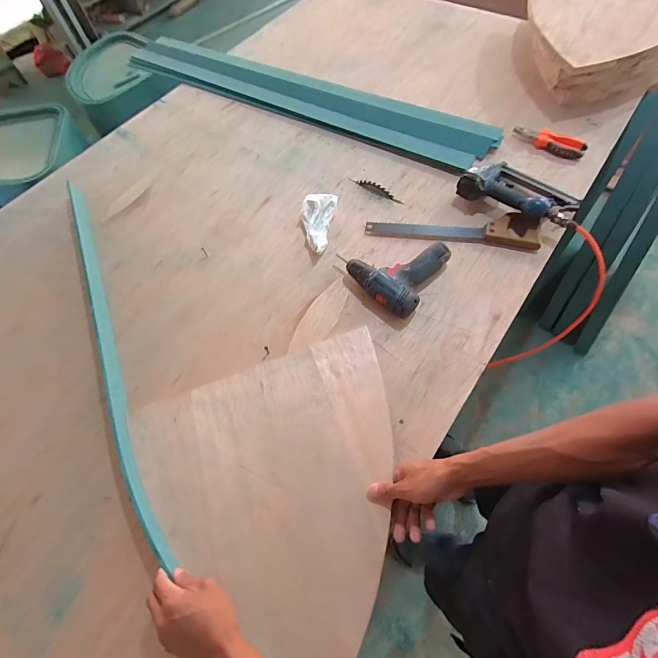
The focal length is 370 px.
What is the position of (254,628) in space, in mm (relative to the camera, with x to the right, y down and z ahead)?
(-106, 424, 518)

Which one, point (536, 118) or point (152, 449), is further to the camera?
point (536, 118)

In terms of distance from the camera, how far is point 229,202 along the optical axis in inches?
35.61

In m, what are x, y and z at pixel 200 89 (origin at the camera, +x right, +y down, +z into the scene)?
(-0.406, -0.752, 1.149)

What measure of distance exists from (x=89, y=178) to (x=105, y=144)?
154 mm

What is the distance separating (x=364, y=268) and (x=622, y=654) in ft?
2.015

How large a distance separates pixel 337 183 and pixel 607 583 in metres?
0.880

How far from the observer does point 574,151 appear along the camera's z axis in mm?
878

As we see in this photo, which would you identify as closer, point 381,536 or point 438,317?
point 381,536

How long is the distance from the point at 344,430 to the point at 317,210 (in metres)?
0.507

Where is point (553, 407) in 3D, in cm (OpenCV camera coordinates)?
(86.6, 30.2, 140.8)

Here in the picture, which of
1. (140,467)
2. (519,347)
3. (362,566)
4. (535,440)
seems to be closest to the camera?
(535,440)

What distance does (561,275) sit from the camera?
56.46 inches

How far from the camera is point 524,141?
35.84 inches

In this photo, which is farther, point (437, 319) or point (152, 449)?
point (437, 319)

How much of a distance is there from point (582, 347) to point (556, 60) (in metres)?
1.032

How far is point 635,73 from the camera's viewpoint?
0.903m

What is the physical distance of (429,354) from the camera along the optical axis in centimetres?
69.1

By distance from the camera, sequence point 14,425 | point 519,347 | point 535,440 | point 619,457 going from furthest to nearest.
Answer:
point 519,347
point 14,425
point 535,440
point 619,457

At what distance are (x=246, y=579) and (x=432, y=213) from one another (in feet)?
2.610

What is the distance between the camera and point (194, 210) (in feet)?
2.954

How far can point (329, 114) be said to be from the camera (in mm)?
1018

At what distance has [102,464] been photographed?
2.056 ft
